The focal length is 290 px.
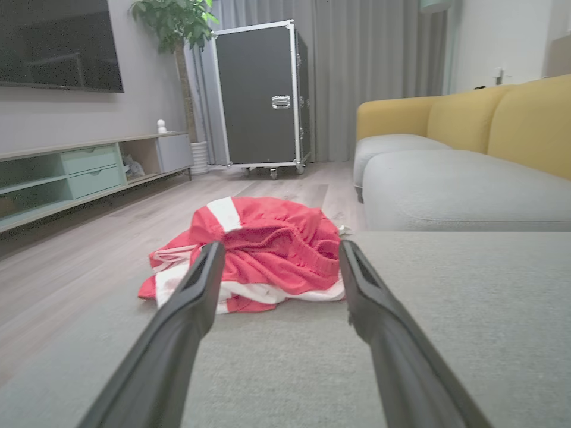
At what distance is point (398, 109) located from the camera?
2.695 meters

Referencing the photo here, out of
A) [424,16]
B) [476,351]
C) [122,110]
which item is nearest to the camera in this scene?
[476,351]

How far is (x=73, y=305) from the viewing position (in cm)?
99.5

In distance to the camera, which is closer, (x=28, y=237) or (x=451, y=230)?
(x=451, y=230)

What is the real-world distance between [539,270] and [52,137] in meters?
2.586

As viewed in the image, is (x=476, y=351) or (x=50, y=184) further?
(x=50, y=184)

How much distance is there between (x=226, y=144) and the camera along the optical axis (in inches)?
110.90

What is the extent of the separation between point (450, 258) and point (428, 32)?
3.772m

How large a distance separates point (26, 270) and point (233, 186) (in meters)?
1.636

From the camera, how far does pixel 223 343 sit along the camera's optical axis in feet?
0.849

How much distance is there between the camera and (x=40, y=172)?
1.735 meters

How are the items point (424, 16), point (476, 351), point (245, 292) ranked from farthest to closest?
1. point (424, 16)
2. point (245, 292)
3. point (476, 351)

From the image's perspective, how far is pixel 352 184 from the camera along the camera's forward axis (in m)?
2.472

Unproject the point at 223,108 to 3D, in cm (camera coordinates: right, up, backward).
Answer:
(-57.4, 97.6, -271.4)

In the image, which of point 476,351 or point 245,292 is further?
point 245,292

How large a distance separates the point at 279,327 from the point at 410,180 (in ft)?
2.561

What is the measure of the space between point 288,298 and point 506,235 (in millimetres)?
364

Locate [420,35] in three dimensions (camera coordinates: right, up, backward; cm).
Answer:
(148.6, 196.7, -324.9)

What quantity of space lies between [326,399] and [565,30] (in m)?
2.158

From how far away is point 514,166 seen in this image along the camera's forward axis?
39.96 inches

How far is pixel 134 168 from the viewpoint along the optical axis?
2507mm

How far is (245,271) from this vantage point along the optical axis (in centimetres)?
29.4

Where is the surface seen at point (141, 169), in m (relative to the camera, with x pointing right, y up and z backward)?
(-1.284, 0.401, -2.571)
